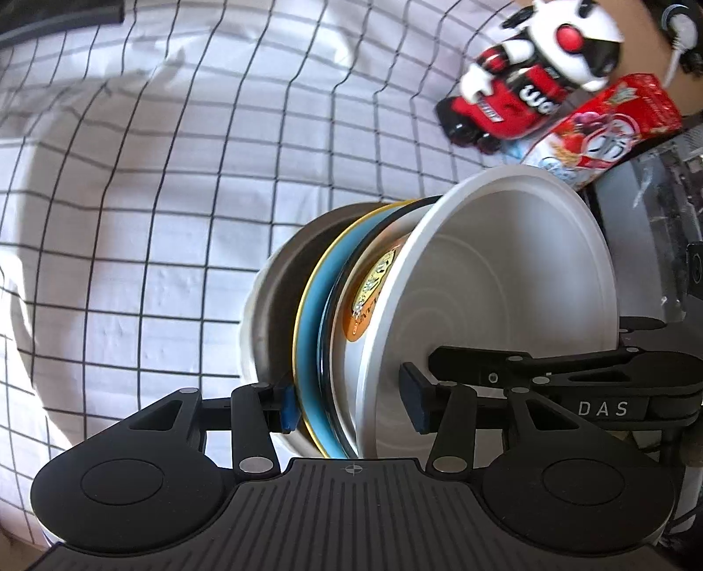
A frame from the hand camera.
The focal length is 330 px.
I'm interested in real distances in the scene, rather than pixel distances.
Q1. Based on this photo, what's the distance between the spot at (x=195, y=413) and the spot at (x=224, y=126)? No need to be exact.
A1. Just about 0.26 m.

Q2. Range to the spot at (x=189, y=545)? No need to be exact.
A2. Maybe 0.04 m.

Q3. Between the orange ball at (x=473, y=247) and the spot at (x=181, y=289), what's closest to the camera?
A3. This photo doesn't show any orange ball.

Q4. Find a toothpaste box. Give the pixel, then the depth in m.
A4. I don't see any toothpaste box in this image.

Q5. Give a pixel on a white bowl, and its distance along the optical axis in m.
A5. (x=505, y=280), 0.16 m

